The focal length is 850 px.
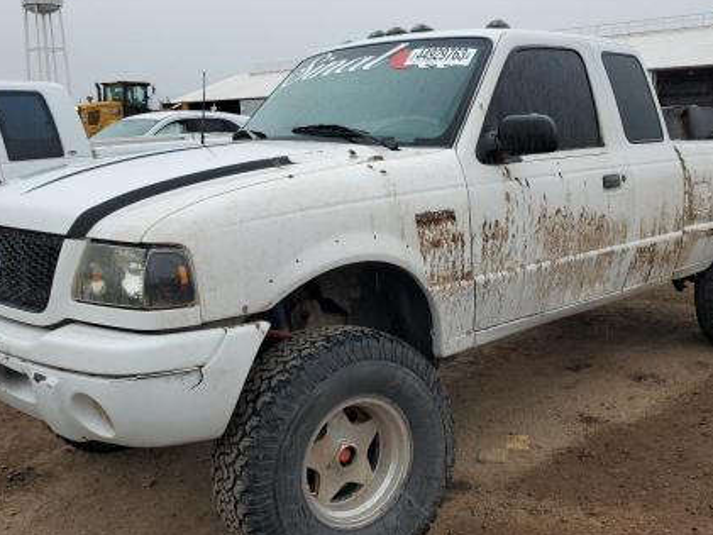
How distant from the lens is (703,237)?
4910 millimetres

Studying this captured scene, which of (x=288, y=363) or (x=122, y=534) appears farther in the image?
(x=122, y=534)

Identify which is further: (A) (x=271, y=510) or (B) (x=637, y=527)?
(B) (x=637, y=527)

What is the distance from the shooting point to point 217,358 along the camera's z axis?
2.64 m

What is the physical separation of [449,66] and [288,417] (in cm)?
185

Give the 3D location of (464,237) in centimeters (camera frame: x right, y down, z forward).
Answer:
(44, -12, 339)

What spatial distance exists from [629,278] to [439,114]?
1510 mm

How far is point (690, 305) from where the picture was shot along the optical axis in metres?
6.92

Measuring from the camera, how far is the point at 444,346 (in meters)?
3.42

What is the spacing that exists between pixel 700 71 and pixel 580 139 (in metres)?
39.1

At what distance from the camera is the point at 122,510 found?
3.67m

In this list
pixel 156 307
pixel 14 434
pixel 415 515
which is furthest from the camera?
pixel 14 434

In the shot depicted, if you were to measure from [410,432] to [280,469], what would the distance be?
22.9 inches

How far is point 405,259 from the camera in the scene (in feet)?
10.4

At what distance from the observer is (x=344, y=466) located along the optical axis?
3078 mm

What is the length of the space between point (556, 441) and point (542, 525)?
92cm

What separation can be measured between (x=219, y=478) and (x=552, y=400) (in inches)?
100

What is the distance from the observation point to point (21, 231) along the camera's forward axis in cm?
303

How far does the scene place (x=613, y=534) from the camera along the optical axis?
3249 mm

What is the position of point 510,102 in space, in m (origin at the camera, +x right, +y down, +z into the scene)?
(0.70, -0.75, 3.81)

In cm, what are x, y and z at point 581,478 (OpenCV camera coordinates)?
(102, 95, 378)

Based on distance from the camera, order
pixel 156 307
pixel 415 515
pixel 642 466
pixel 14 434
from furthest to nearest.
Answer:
pixel 14 434 > pixel 642 466 > pixel 415 515 > pixel 156 307

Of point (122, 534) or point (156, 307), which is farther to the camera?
point (122, 534)
